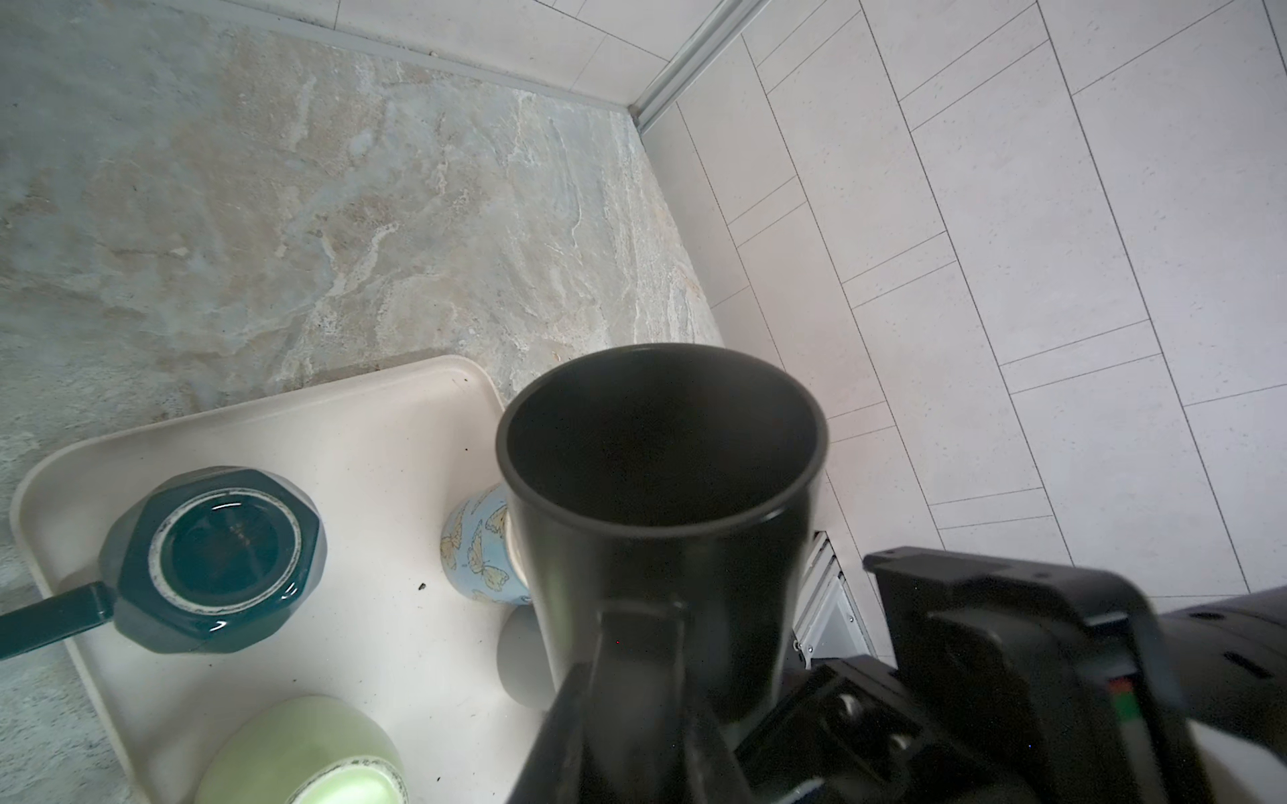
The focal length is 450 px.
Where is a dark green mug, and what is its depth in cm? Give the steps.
Location: (212, 557)
Endpoints: (159, 486), (164, 653)
Span in pixels = √((164 − 159)² + (653 − 486)²) = 167 px
Physical span ≈ 6.2 cm
Depth = focal length × physical span / span in pixels = 450 × 6.2 / 167 = 16.7 cm
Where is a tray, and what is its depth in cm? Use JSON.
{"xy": [382, 439], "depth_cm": 33.7}
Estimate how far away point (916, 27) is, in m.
0.531
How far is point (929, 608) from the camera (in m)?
0.101
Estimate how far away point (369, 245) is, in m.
0.372
